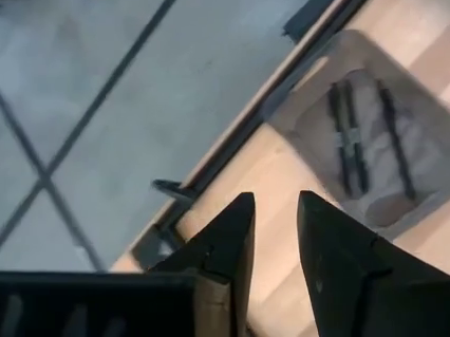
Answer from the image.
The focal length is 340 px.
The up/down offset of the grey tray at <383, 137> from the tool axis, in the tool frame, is 68 millimeters down.
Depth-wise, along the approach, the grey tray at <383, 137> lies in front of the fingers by 289 millimeters.
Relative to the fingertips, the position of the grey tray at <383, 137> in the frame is higher.
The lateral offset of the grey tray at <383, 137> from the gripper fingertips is 154 millimeters to the right.
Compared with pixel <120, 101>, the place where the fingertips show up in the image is lower.
